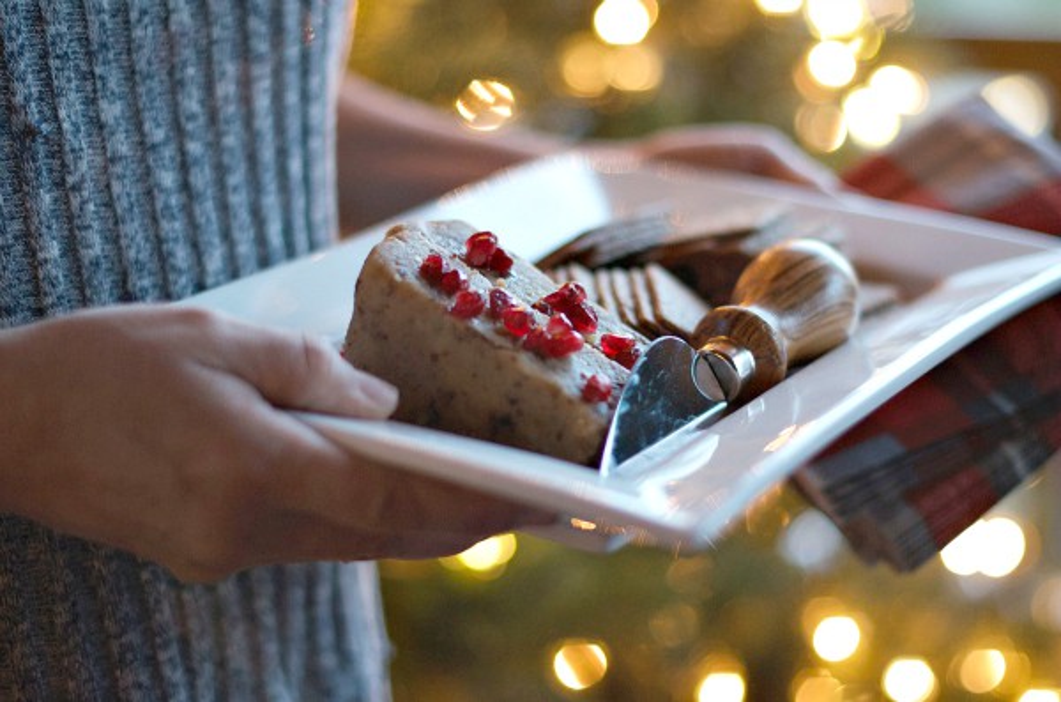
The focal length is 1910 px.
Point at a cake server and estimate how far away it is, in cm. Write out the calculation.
Location: (738, 347)
Opposite edges: (600, 465), (847, 262)
Size in pixels = √((847 - 600)² + (465 - 262)²) = 320 px
Actual size ≈ 11.5 cm
Distance from the camera = focal length · actual size / size in pixels = 1910 · 11.5 / 320 = 68.6 cm
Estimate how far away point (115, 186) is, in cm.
70.9
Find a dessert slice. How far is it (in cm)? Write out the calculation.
Location: (488, 342)
Opposite edges: (361, 274), (612, 409)
Size in pixels = √((612 - 361)² + (409 - 274)²) = 285 px
Actual size ≈ 9.6 cm
Distance from the camera = focal length · actual size / size in pixels = 1910 · 9.6 / 285 = 64.3 cm
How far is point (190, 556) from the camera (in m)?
0.62
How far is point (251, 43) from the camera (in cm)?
74.7
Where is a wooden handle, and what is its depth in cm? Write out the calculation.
Location: (782, 313)
Opposite edges: (713, 365), (846, 259)
Size in pixels = √((846 - 713)² + (365 - 259)²) = 170 px
Actual size ≈ 6.3 cm
Distance from the camera = focal length · actual size / size in pixels = 1910 · 6.3 / 170 = 70.8 cm
